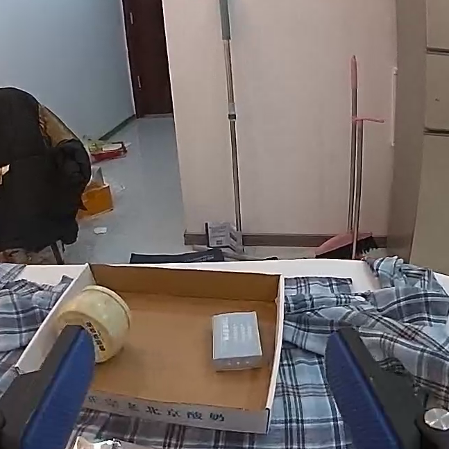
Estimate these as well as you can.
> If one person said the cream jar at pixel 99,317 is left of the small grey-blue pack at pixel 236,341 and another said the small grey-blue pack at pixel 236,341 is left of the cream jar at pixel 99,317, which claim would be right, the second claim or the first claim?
the first claim
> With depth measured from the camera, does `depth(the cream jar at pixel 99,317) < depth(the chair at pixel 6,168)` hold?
yes
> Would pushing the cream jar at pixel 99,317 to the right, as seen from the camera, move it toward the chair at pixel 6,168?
no
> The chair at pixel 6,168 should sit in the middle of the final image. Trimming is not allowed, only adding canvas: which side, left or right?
left
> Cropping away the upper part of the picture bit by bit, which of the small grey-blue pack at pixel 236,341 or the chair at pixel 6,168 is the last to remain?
the small grey-blue pack
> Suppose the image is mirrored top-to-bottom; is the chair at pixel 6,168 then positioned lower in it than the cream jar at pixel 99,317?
yes
